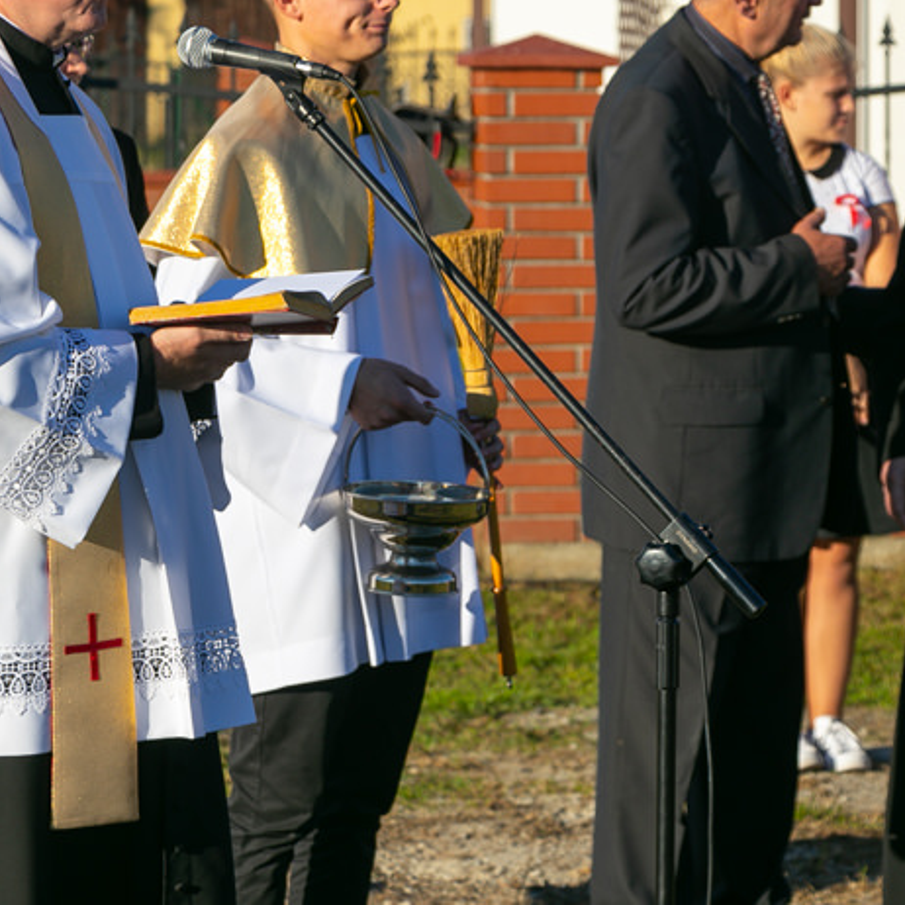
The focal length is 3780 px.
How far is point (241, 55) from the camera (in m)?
5.808
